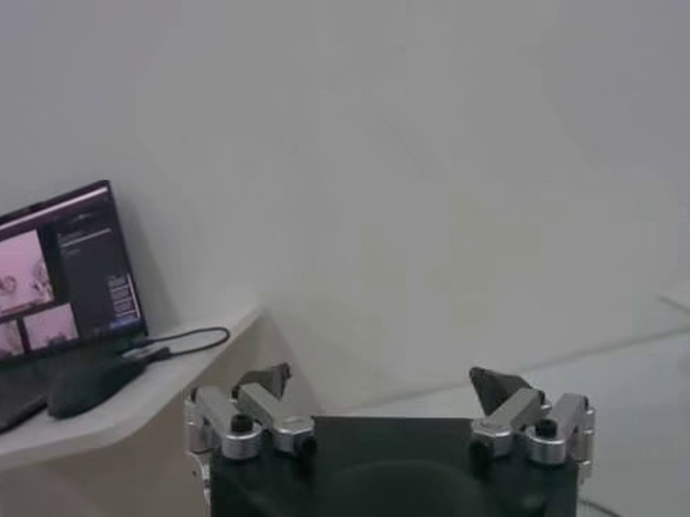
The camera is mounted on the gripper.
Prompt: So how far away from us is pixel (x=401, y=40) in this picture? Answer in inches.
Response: Roughly 24.2 inches.

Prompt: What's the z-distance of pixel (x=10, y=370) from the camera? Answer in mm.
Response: Depth: 754 millimeters.

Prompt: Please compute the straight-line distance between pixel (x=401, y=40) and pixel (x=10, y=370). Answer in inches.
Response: About 30.8 inches, straight-line.

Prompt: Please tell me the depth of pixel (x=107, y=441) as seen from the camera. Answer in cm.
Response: Close to 40.0 centimeters.

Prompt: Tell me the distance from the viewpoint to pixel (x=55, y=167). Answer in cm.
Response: About 74.6 centimeters from the camera.

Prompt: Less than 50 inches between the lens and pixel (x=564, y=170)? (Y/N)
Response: Y.

